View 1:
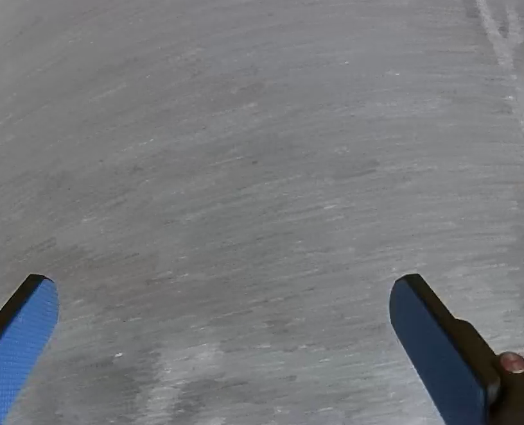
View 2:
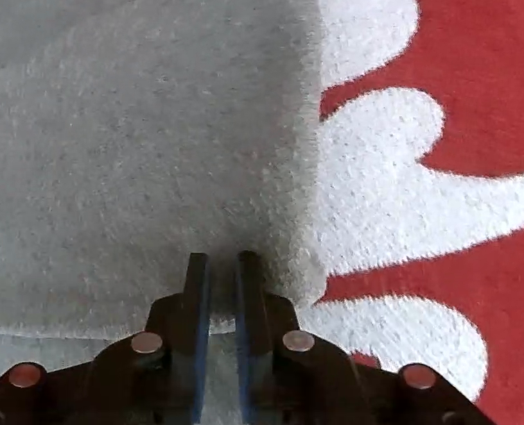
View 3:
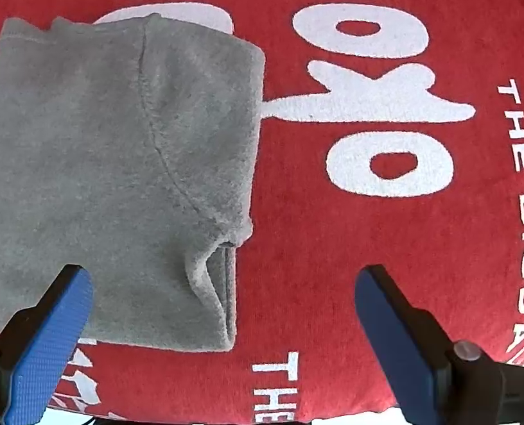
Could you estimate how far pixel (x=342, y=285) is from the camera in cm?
Approx. 33.5 cm.

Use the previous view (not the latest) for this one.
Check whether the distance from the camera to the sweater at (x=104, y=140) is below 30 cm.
Yes.

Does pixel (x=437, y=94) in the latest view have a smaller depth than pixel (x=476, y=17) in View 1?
No.

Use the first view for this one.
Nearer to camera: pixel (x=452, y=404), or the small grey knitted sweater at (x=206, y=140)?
Pixel (x=452, y=404).

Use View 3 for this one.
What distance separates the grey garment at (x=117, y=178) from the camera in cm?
Approx. 30.9 cm.

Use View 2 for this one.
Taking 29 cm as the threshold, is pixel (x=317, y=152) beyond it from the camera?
No.

